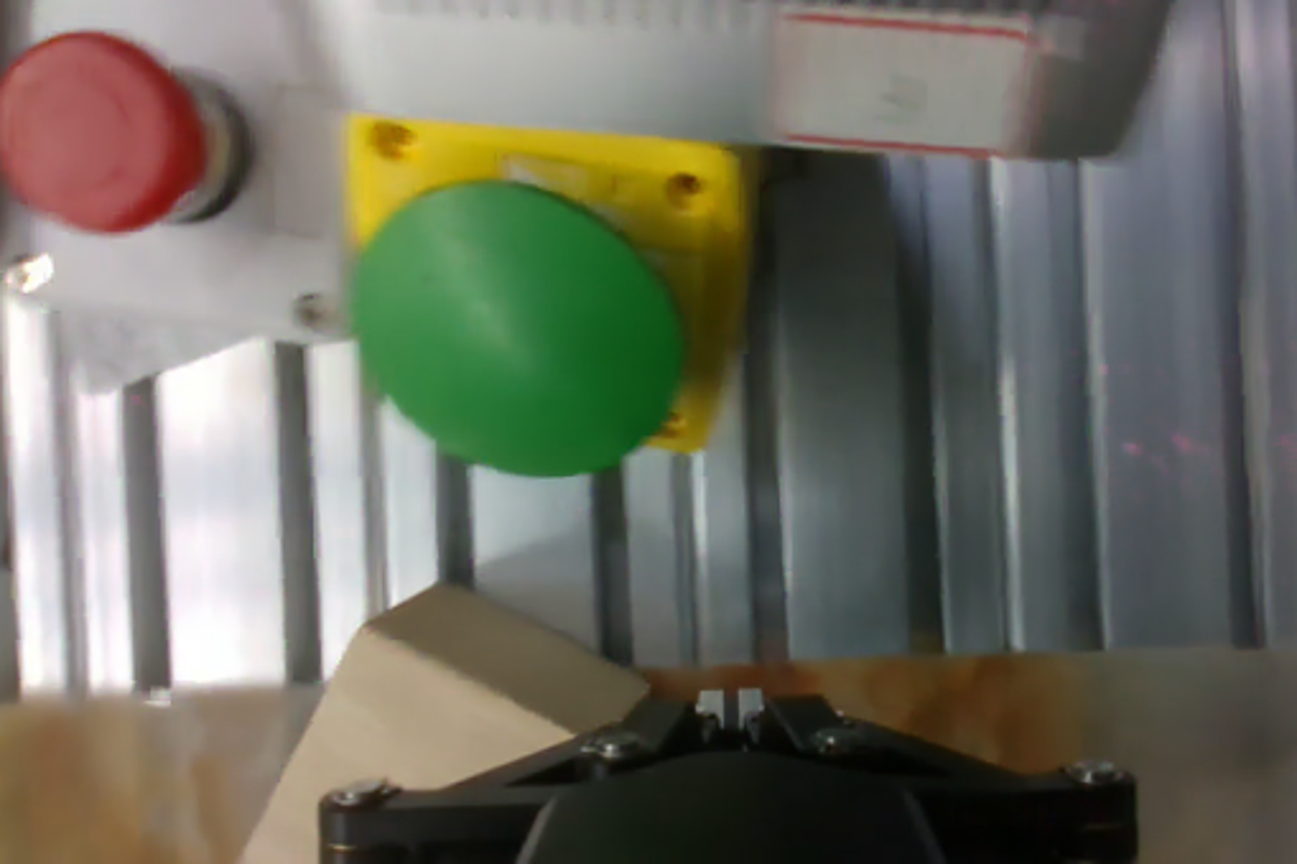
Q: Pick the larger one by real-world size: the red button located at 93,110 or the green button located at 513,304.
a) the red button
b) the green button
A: b) the green button
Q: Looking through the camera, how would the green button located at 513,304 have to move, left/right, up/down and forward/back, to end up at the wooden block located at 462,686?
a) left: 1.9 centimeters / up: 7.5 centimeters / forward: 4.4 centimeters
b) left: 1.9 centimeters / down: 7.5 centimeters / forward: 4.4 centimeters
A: b) left: 1.9 centimeters / down: 7.5 centimeters / forward: 4.4 centimeters
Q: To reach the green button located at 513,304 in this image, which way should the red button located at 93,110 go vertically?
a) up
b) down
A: b) down
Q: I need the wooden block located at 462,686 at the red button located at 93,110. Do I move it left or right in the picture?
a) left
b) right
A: a) left
